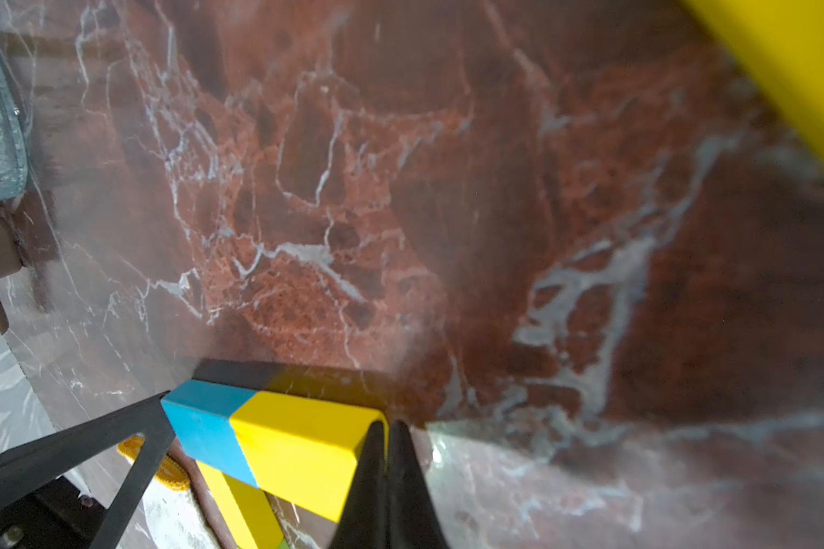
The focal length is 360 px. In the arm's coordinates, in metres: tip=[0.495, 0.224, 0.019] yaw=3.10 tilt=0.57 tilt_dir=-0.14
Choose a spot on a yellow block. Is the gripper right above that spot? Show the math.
Yellow block: at (301, 438)
Going straight down, the gripper lands at: (401, 415)
Offset right in the image ≈ -0.026 m
Offset up in the image ≈ -0.011 m
Image right, in the arm's axes = (cos(yaw), sin(yaw)) = (cos(3.10), sin(3.10)) = (-0.999, 0.042)
Image up, in the arm's axes = (-sin(yaw), cos(yaw)) = (-0.042, -0.999)
Move = offset right × image right + offset up × image up = -0.026 × (-0.999, 0.042) + (-0.011) × (-0.042, -0.999) = (0.026, 0.010) m
Target = tip + move = (0.495, 0.224) + (0.026, 0.010) = (0.521, 0.234) m
Distance to move = √(0.026² + 0.010²) = 0.028 m
Lined up (within 0.02 m)? 0.028 ≥ 0.02, so no
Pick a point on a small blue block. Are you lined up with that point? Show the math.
Small blue block: at (201, 404)
Going straight down, the gripper lands at: (401, 415)
Offset right in the image ≈ -0.085 m
Offset up in the image ≈ -0.035 m (measured in the arm's xy plane; from this camera angle, the point appears above the landing spot)
Image right, in the arm's axes = (cos(yaw), sin(yaw)) = (cos(3.10), sin(3.10)) = (-0.999, 0.042)
Image up, in the arm's axes = (-sin(yaw), cos(yaw)) = (-0.042, -0.999)
Move = offset right × image right + offset up × image up = -0.085 × (-0.999, 0.042) + (-0.035) × (-0.042, -0.999) = (0.086, 0.031) m
Target = tip + move = (0.495, 0.224) + (0.086, 0.031) = (0.581, 0.255) m
Distance to move = √(0.086² + 0.031²) = 0.091 m
Lined up (within 0.02 m)? 0.091 ≥ 0.02, so no
